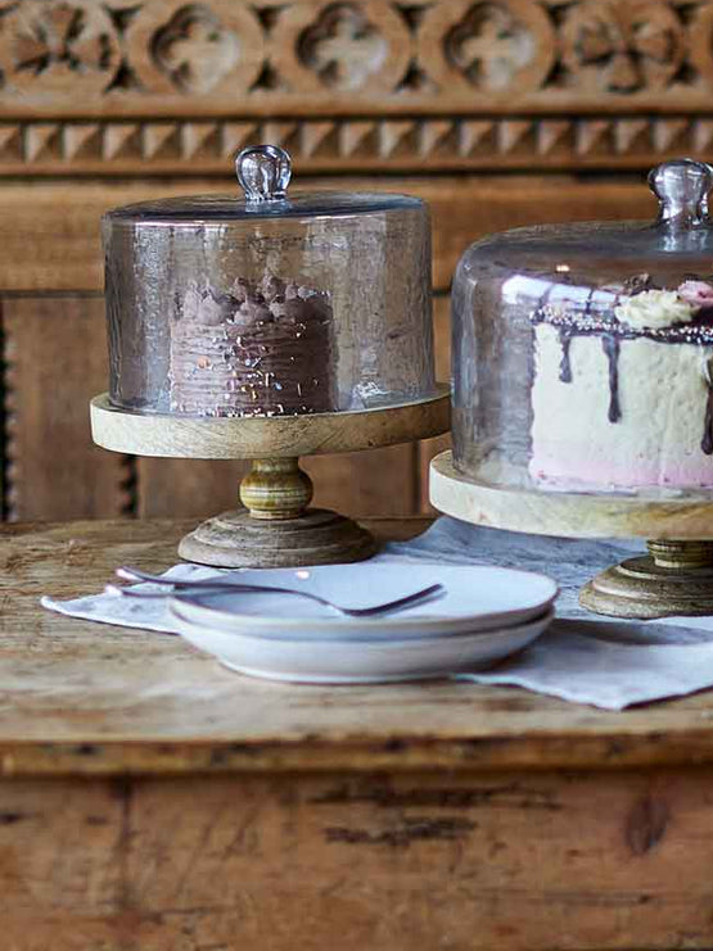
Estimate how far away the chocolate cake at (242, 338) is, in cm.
249.9
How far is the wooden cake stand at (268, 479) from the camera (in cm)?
252.9
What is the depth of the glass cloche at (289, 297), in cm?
261.2
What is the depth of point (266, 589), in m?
2.282
